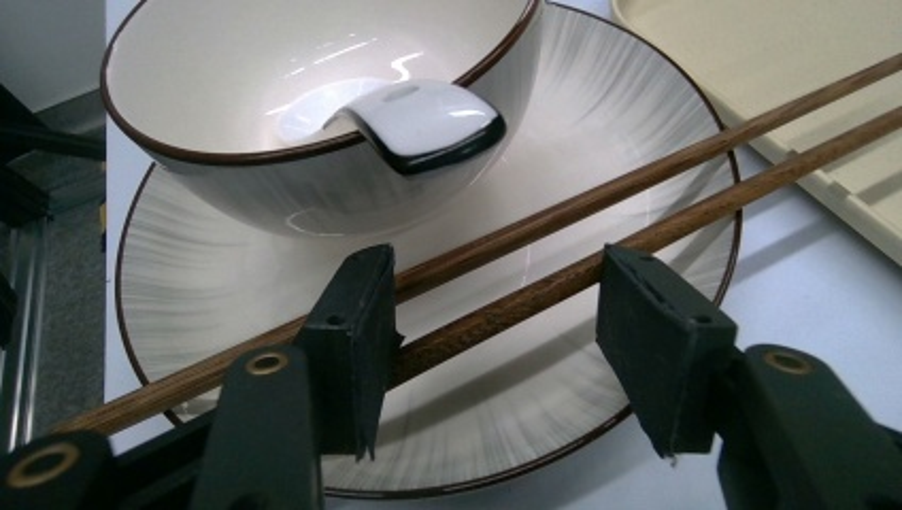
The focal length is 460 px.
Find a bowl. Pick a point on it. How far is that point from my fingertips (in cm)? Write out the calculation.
Where the fingertips would meet: at (490, 285), depth ≈ 11.4 cm
Bowl: at (232, 73), depth ≈ 14.6 cm
Forward = object depth − fingertip depth = 14.6 − 11.4 = 3.2 cm
Right of the fingertips ≈ -7.9 cm
Down from the fingertips ≈ -6.6 cm
Total distance = √(forward² + right² + down²) = √(3.2² + (-7.9)² + (-6.6)²) = 10.8 cm
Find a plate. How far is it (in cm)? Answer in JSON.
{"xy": [218, 281], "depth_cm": 15.4}
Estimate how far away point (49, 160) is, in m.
1.164
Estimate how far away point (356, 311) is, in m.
0.072
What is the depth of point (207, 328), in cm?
14.1
